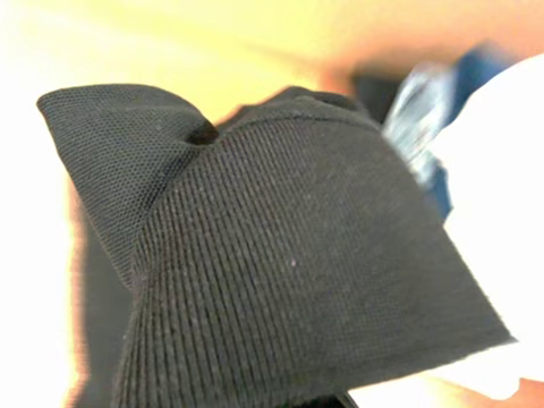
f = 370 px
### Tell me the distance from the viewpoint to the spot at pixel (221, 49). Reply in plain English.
The depth of the spot at pixel (221, 49) is 40.2 cm.

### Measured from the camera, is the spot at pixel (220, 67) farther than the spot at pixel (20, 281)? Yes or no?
yes

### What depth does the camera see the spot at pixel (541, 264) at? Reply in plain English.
From the viewpoint of this photo, the spot at pixel (541, 264) is 27.3 cm away.

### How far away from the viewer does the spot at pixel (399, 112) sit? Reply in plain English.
From the viewpoint of this photo, the spot at pixel (399, 112) is 38.1 cm away.

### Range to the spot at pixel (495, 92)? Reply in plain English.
The camera is separated from the spot at pixel (495, 92) by 29.0 cm.

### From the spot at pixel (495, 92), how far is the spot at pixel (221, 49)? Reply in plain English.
The spot at pixel (495, 92) and the spot at pixel (221, 49) sit about 26.8 cm from each other.

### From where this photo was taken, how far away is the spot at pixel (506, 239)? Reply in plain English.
Measured from the camera, the spot at pixel (506, 239) is 27.5 cm away.

